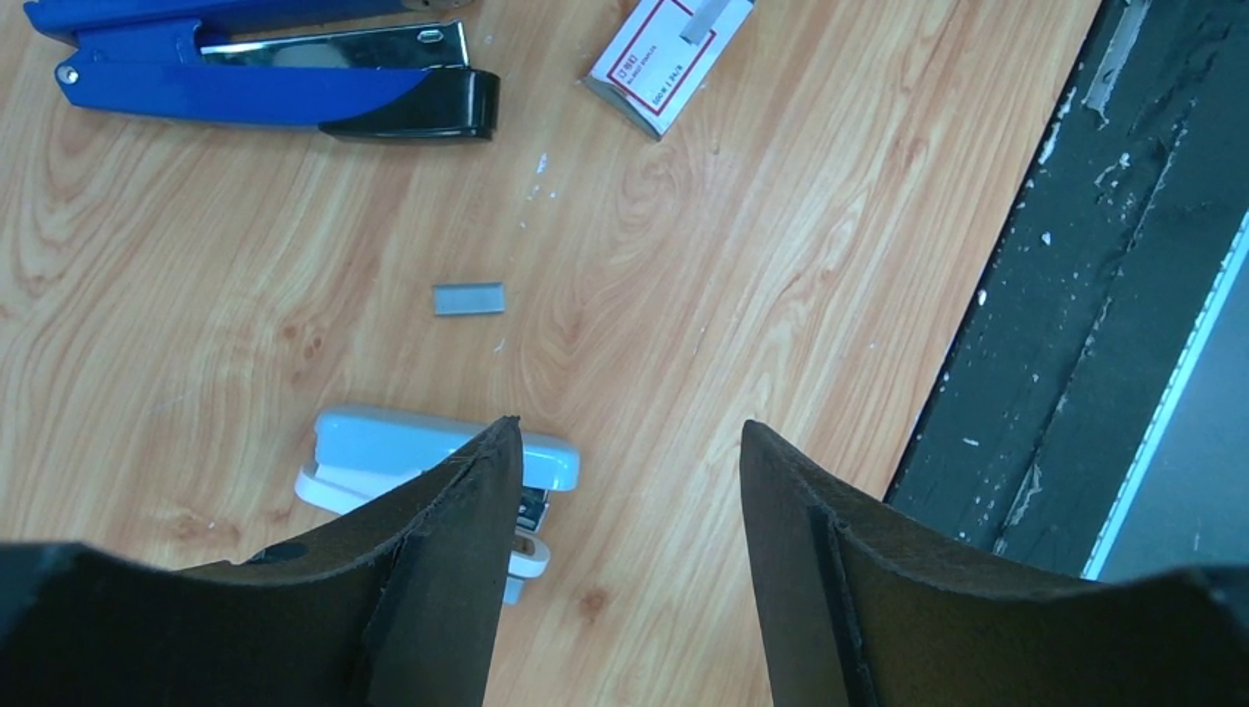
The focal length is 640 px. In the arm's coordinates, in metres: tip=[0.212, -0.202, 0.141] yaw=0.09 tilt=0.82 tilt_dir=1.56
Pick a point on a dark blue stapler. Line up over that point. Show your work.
Dark blue stapler: at (370, 81)
Going straight down, the gripper lands at: (595, 376)
Error right in the picture ≈ -0.085 m
Error up in the picture ≈ 0.111 m
Picture right, in the arm's axes = (cos(yaw), sin(yaw)) = (cos(0.09), sin(0.09)) = (0.996, 0.090)
Picture up, in the arm's axes = (-sin(yaw), cos(yaw)) = (-0.090, 0.996)
Move = error right × picture right + error up × picture up = -0.085 × (0.996, 0.090) + 0.111 × (-0.090, 0.996) = (-0.095, 0.103) m
Target = tip + move = (0.212, -0.202) + (-0.095, 0.103) = (0.117, -0.099) m
Distance to move = √((-0.095)² + 0.103²) = 0.140 m
Lined up before moving (within 0.02 m)? 0.140 ≥ 0.02, so no
